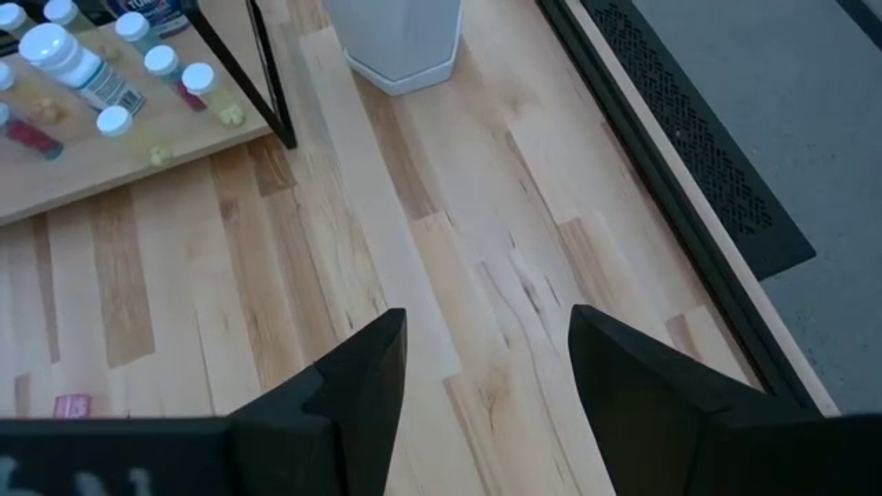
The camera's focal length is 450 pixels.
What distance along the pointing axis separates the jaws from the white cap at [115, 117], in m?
0.283 m.

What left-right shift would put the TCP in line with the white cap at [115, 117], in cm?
Left: 28.5 cm.

